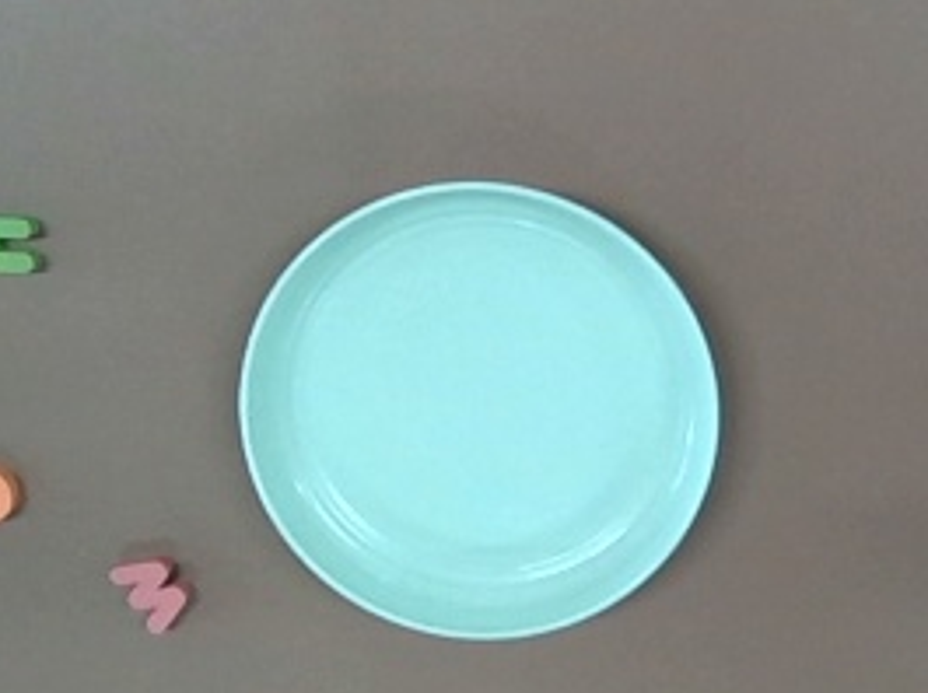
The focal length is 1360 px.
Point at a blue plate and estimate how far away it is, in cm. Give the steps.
Position in the image: (481, 376)
Edge pixels: (312, 244), (646, 578)
Size in pixels = √((646 - 312)² + (578 - 244)²) = 472 px
True size ≈ 19.9 cm
Depth = focal length · true size / size in pixels = 1360 · 19.9 / 472 = 57.3 cm
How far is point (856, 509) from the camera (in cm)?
59.9
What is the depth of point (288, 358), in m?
0.57
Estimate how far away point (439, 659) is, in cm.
61.8
